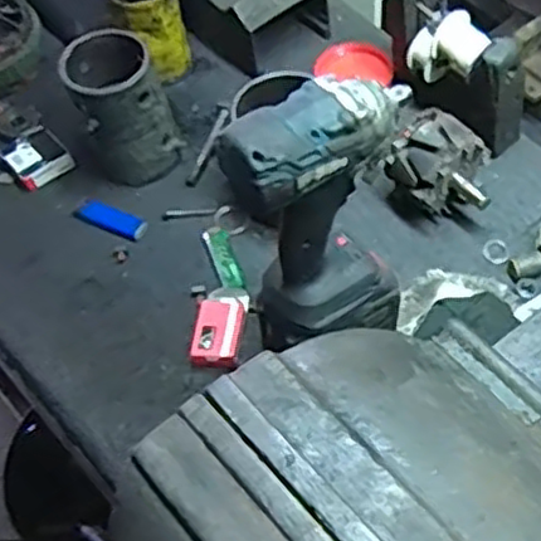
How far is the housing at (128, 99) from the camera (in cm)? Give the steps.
Opposite edges: (87, 32), (155, 182)
True span ≈ 17.2 cm
Span in pixels = √((155 - 87)² + (182 - 32)²) = 165 px
Focal length ≈ 820 px
Distance = focal length · true span / span in pixels = 820 · 17.2 / 165 = 85.5 cm
